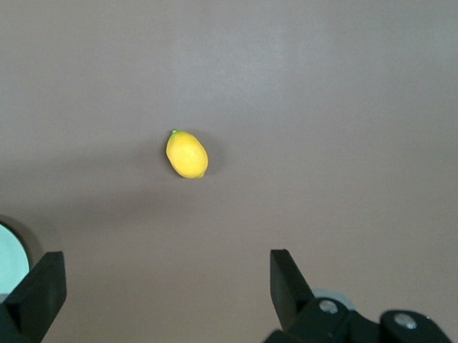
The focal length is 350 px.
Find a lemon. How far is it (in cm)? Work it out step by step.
Location: (187, 155)
Endpoints: (168, 137), (205, 173)
Size in the image = sqrt((205 - 168)^2 + (173 - 137)^2) = 52 px
Actual size ≈ 8.7 cm
Distance from the camera = focal length * actual size / size in the image = 350 * 8.7 / 52 = 58.6 cm
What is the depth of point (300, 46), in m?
0.608
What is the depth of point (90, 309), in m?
0.648
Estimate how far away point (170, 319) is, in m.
0.651
